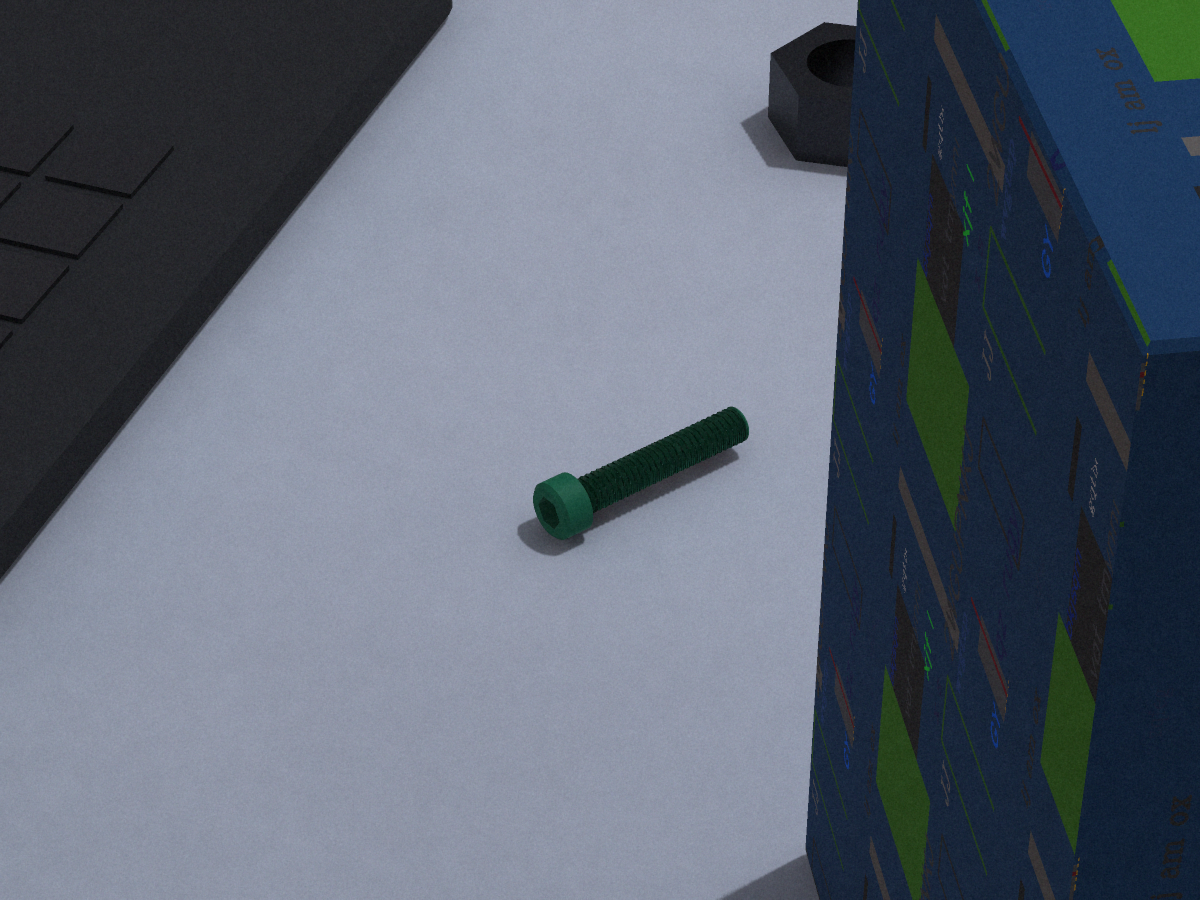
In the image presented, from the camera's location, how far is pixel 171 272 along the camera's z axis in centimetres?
51.4

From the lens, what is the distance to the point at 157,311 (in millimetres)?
506

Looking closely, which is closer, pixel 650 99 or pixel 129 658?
pixel 129 658

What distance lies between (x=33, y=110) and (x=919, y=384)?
26.0 centimetres

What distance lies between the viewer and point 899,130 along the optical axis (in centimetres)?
33.3

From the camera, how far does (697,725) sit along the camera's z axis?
0.45 metres

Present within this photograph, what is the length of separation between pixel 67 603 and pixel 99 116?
116 millimetres

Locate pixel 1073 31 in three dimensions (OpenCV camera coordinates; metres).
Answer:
(0.043, -0.038, 0.291)

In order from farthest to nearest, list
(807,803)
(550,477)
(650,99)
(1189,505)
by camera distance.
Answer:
1. (650,99)
2. (550,477)
3. (807,803)
4. (1189,505)

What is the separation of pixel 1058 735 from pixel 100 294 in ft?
0.84

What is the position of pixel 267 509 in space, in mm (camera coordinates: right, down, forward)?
(-51, 9, 485)

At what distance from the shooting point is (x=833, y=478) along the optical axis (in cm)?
38.5

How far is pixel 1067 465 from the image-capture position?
27.8 cm

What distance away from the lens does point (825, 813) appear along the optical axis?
410mm

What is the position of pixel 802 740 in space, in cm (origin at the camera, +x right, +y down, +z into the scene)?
(2.8, 4.1, 44.6)

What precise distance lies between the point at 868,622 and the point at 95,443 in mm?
163

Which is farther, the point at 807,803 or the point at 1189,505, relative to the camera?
the point at 807,803

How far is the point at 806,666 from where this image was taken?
45.8 cm

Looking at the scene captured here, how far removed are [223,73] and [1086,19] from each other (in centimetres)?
29.3

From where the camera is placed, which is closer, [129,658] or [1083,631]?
[1083,631]

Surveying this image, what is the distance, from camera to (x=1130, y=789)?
0.929 ft

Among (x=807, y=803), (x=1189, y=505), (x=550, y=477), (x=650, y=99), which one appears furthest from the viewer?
(x=650, y=99)

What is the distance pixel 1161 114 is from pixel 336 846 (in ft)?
0.63
